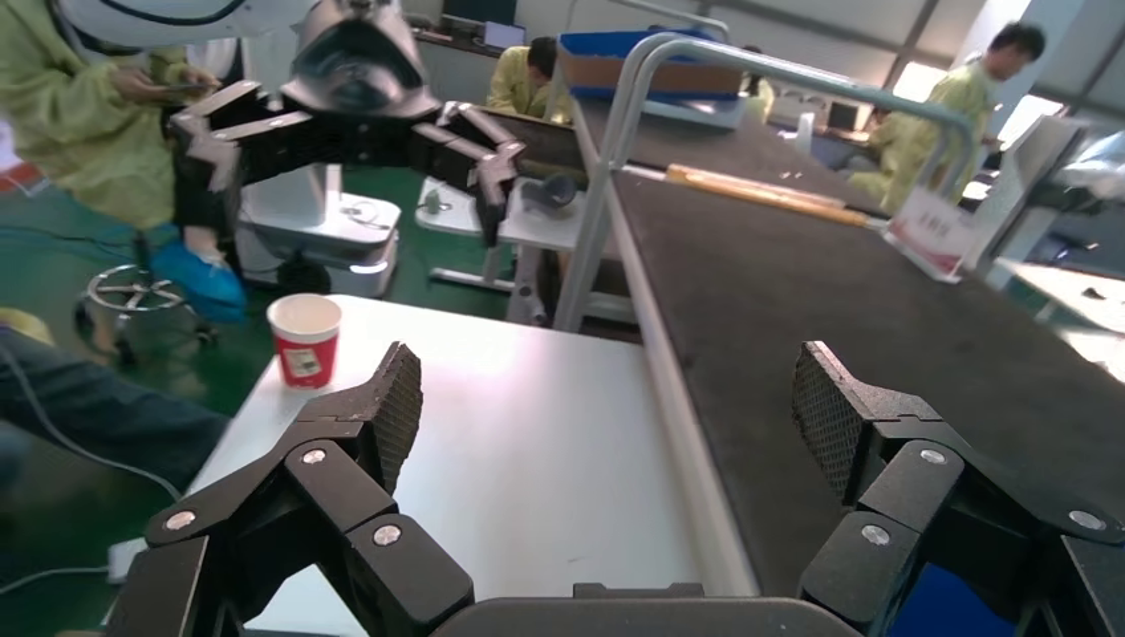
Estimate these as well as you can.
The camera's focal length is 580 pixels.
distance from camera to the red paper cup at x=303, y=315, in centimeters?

approx. 70.7 cm

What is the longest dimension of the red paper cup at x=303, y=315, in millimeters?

approx. 116 mm

